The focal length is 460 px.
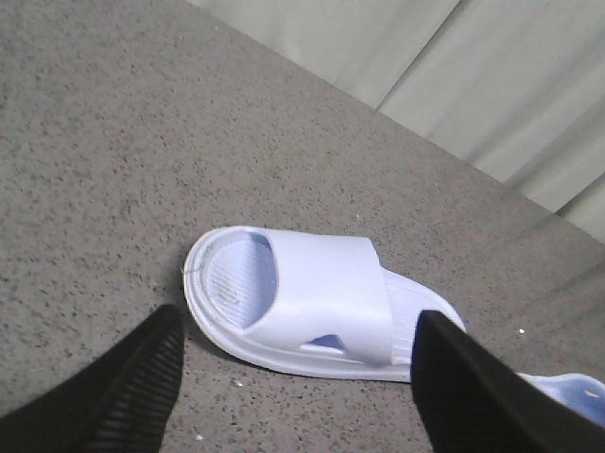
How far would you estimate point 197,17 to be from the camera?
0.52 metres

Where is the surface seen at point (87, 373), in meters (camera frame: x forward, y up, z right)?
(0.080, -0.028, -0.036)

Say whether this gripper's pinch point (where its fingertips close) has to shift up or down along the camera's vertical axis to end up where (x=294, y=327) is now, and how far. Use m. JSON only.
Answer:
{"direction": "down", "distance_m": 0.035}

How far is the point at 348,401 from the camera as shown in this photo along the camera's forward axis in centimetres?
30.5

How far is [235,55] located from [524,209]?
1.606ft

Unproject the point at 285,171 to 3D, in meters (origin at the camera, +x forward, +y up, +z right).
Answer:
(0.427, 0.034, -0.016)

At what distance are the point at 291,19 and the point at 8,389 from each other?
1.585ft

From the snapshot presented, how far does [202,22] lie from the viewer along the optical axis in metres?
0.52

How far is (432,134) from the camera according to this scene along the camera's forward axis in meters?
0.68

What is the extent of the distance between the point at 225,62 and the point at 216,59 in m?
0.01

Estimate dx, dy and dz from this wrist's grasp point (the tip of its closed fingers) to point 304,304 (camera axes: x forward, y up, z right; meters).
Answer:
(0.156, -0.024, 0.001)

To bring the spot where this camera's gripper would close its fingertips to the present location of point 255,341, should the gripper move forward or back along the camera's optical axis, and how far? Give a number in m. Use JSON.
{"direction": "forward", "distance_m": 0.145}

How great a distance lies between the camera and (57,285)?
0.24 meters

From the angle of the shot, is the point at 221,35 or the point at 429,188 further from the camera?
the point at 429,188

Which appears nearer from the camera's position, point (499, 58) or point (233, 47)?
point (233, 47)

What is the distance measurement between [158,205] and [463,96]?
0.47 m

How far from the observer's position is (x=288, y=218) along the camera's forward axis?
1.267 ft

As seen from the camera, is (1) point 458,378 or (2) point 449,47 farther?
(2) point 449,47

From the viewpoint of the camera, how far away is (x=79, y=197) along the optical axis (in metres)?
0.29

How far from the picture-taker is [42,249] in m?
0.25

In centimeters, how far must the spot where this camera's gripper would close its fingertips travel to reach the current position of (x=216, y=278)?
17.0

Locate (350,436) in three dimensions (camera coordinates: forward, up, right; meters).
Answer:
(0.289, -0.141, 0.029)

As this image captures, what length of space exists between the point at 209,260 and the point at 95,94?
16.8cm

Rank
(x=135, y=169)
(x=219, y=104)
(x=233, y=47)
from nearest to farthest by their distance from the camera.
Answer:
(x=135, y=169), (x=219, y=104), (x=233, y=47)

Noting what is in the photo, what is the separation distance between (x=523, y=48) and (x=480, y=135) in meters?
0.13

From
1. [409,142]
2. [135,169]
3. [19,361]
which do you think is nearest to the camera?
[19,361]

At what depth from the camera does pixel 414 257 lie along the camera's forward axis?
45.8 centimetres
